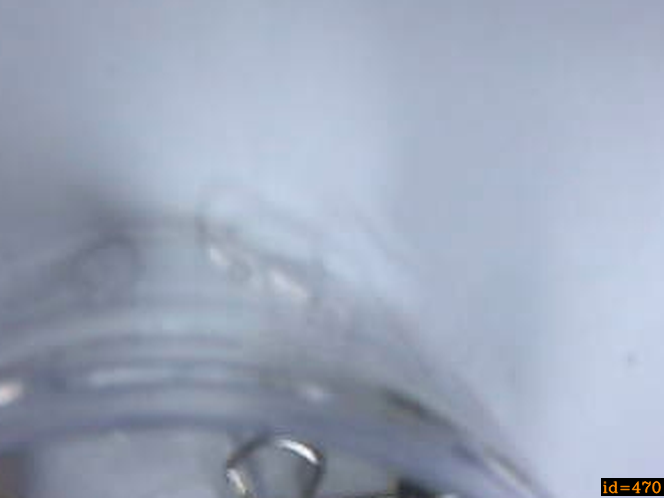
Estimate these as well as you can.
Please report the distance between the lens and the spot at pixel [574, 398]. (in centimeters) 14.6
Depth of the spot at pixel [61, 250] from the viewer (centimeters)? 13.0
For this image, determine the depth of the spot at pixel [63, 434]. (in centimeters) 12.8
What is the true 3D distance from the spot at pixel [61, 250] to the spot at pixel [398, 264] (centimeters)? 4.9
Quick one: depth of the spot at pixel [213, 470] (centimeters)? 13.3
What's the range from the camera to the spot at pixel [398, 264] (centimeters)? 13.7
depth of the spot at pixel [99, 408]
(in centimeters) 12.9
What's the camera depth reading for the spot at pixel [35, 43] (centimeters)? 12.3
